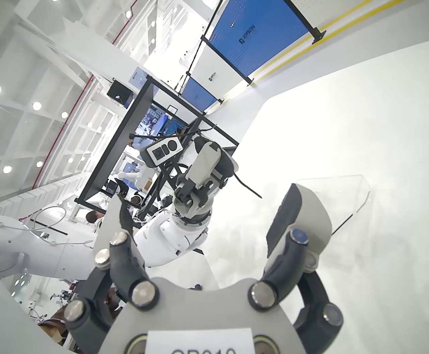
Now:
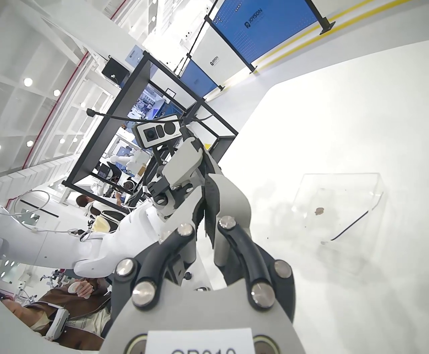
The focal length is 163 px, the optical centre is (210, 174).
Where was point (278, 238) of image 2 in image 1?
hidden
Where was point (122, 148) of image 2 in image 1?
[128, 164]
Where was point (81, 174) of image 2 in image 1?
[92, 191]
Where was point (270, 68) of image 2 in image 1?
[267, 79]
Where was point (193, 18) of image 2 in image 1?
[190, 38]
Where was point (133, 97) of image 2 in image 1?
[138, 116]
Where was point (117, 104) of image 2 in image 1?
[125, 123]
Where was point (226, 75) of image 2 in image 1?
[225, 89]
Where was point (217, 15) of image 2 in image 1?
[212, 34]
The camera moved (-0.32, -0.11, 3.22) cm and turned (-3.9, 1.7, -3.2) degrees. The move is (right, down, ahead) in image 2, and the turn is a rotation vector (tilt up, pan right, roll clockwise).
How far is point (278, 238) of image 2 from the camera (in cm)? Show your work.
Same point in image 1: hidden, so can't triangulate
Depth by eye ≈ 27.5 cm
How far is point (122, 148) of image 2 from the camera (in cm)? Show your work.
Same point in image 1: (128, 164)
Lens distortion: small
With the camera's turn undone = (128, 164) rotated by (3.9, -1.7, 3.2) degrees = (122, 148)
Disparity in x = 122 − 122 = 0 px, too small to triangulate
Depth by eye ≈ 376.6 cm
